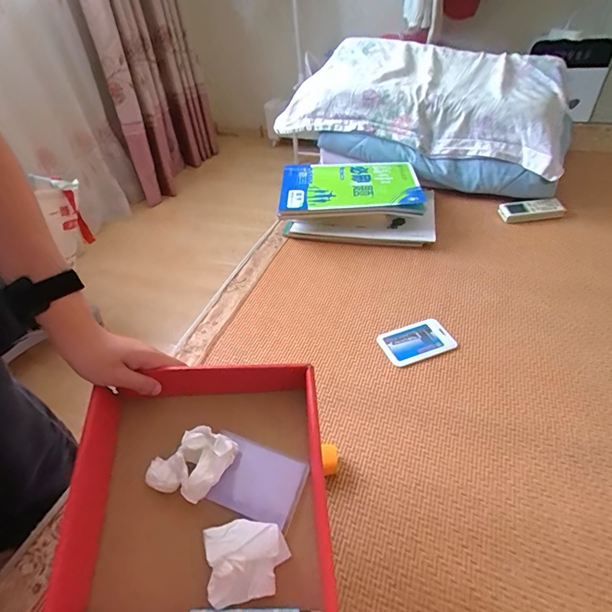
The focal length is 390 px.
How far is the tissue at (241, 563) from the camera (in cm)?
33.7
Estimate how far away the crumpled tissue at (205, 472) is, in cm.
37.1
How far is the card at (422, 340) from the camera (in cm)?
61.6
